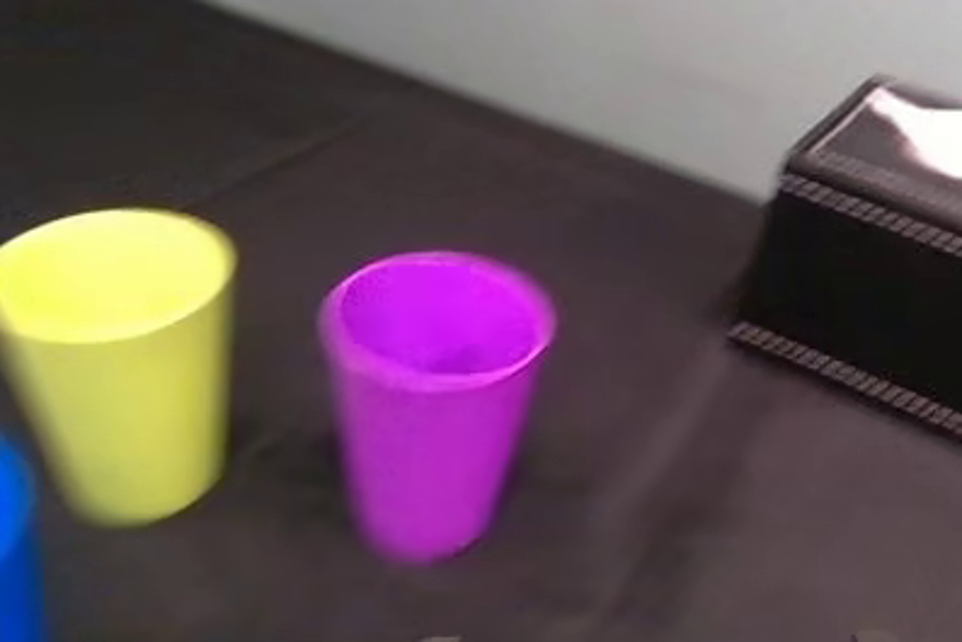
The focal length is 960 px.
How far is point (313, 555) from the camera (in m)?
0.304
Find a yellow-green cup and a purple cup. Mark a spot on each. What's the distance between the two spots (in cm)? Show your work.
Yellow-green cup: at (105, 306), depth ≈ 30.1 cm
Purple cup: at (437, 337), depth ≈ 31.6 cm
Gap across the image ≈ 10.4 cm
Depth gap = 31.6 - 30.1 = 1.5 cm
Total distance = √(gap across the image² + depth gap²) = √(10.4² + 1.5²) = 10.5 cm
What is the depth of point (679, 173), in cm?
56.1
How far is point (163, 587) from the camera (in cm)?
28.6
